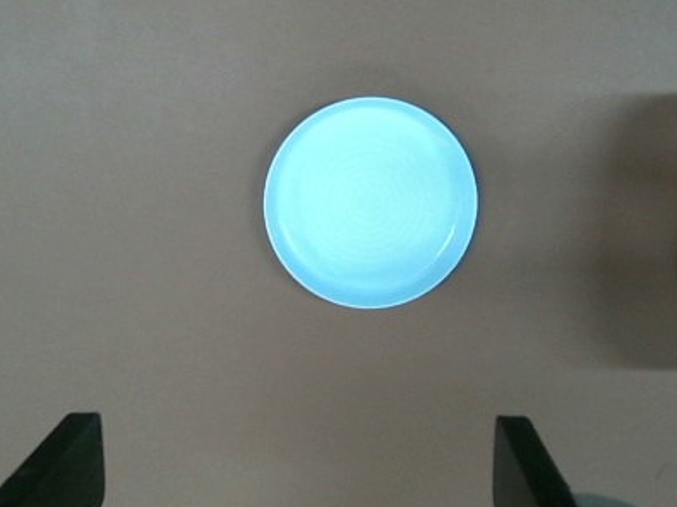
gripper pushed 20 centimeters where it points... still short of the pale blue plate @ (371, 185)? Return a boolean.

true

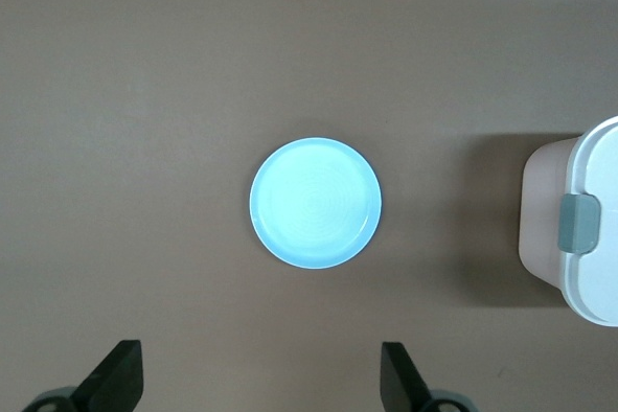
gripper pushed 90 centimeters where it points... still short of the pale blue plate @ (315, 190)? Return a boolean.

false

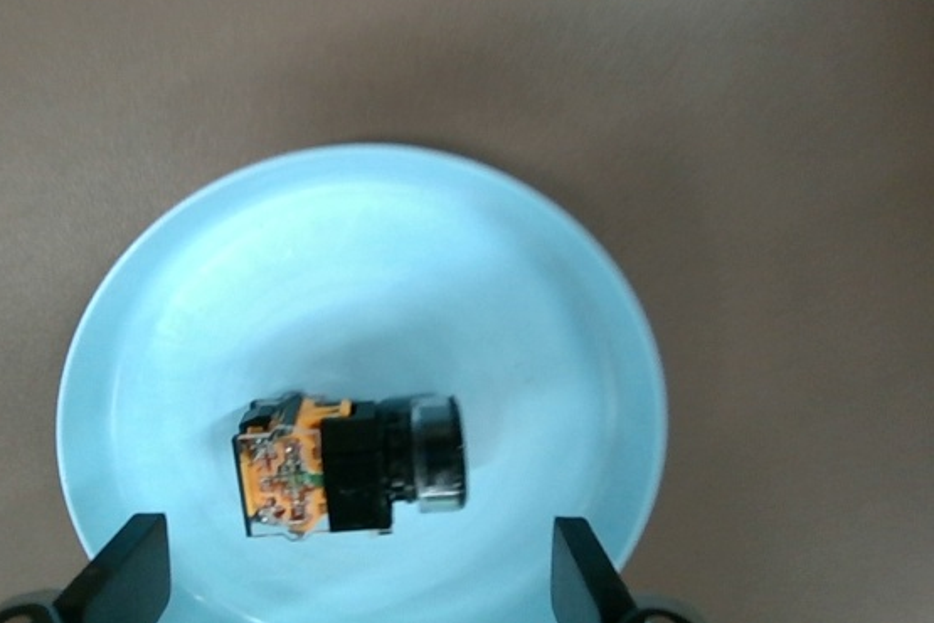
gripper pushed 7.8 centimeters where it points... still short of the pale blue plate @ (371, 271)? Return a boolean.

false

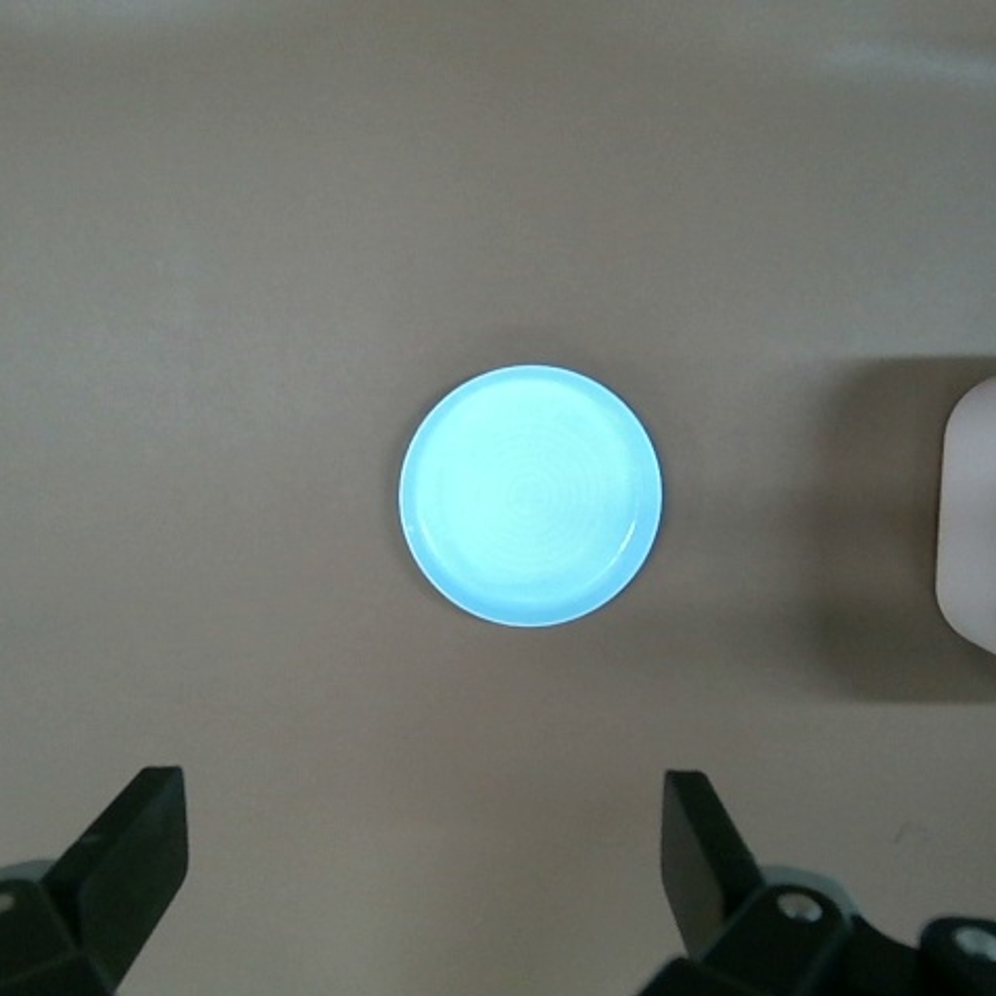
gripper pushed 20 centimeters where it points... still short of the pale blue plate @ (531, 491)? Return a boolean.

true

